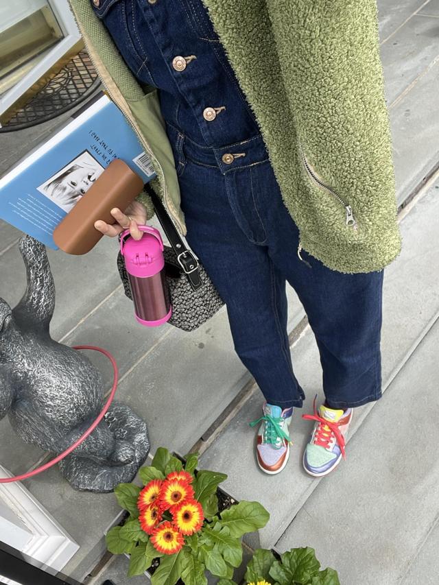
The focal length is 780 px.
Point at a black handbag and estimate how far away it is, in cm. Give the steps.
Pixel: (180, 278)
Edge pixels: (146, 186), (201, 324)
Size in the image = sqrt((201 - 146)**2 + (324 - 186)**2) = 149 px
Physical size ~ 29.1 cm
Distance = focal length * physical size / size in the image = 780 * 29.1 / 149 = 152.3 cm
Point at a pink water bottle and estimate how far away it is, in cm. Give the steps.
Pixel: (147, 276)
Edge pixels: (138, 226), (155, 326)
Size in the image = sqrt((155 - 138)**2 + (326 - 226)**2) = 101 px
Physical size ~ 18.7 cm
Distance = focal length * physical size / size in the image = 780 * 18.7 / 101 = 144.4 cm
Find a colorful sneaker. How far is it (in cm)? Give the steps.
Pixel: (326, 439)
Edge pixels: (315, 476), (335, 409)
Size in the image = sqrt((335 - 315)**2 + (476 - 409)**2) = 70 px
Physical size ~ 16.5 cm
Distance = focal length * physical size / size in the image = 780 * 16.5 / 70 = 183.9 cm
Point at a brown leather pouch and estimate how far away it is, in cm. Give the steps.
Pixel: (97, 208)
Edge pixels: (62, 249), (130, 169)
Size in the image = sqrt((130 - 62)**2 + (249 - 169)**2) = 105 px
Physical size ~ 18.2 cm
Distance = focal length * physical size / size in the image = 780 * 18.2 / 105 = 135.2 cm
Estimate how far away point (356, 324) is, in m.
1.497
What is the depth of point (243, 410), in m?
1.965
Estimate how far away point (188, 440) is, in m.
1.913
